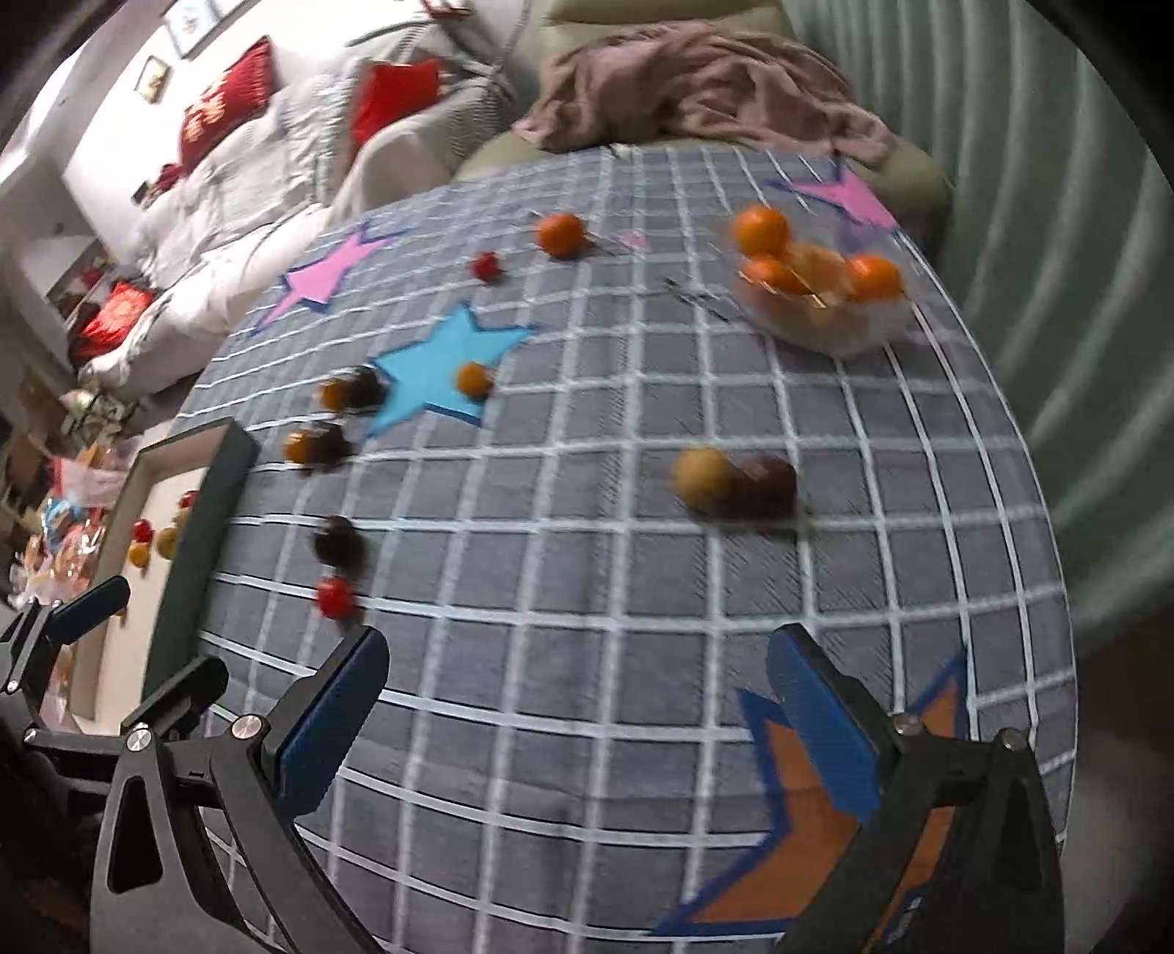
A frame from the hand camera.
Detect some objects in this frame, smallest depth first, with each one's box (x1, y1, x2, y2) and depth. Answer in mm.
- yellow round fruit: [673, 447, 735, 512]; 174 mm
- orange fruit: [846, 254, 905, 301]; 177 mm
- orange fruit: [784, 243, 850, 295]; 189 mm
- red cherry tomato: [316, 576, 355, 620]; 191 mm
- orange fruit: [740, 255, 809, 295]; 197 mm
- dark brown round fruit: [312, 515, 365, 569]; 203 mm
- orange fruit: [730, 204, 790, 258]; 212 mm
- orange fruit: [454, 362, 494, 403]; 244 mm
- orange fruit: [536, 212, 587, 258]; 293 mm
- red cherry tomato: [470, 251, 503, 283]; 307 mm

